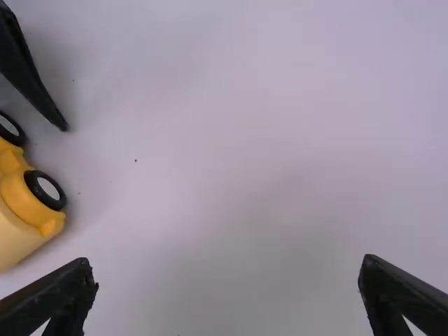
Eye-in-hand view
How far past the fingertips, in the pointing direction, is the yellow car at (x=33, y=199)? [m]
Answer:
0.052 m ahead.
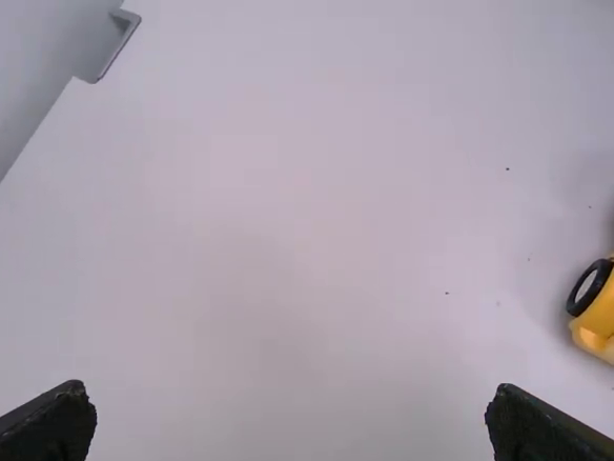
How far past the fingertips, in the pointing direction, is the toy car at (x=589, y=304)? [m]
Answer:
0.069 m ahead.
